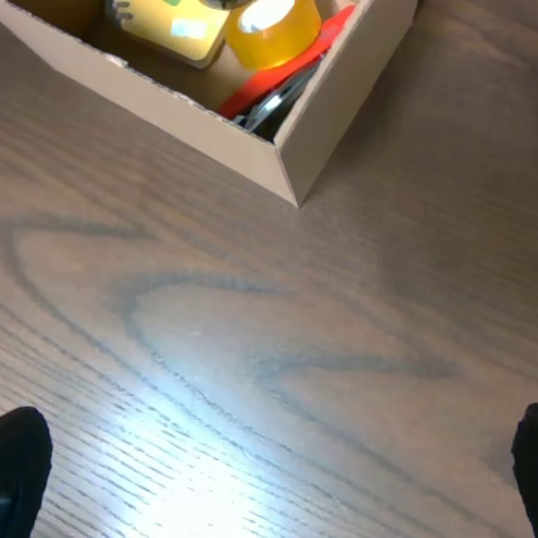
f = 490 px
**Where does the box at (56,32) sit laterally compared with the fingertips?**
left 9.9 cm

**Are you pointing at the yellow tape roll closely enough that the miss is under 4 cm?**
no

**What's the camera's distance to the box?**
roughly 21.5 cm

**Depth of the yellow tape roll from the viewer?**
roughly 25.7 cm

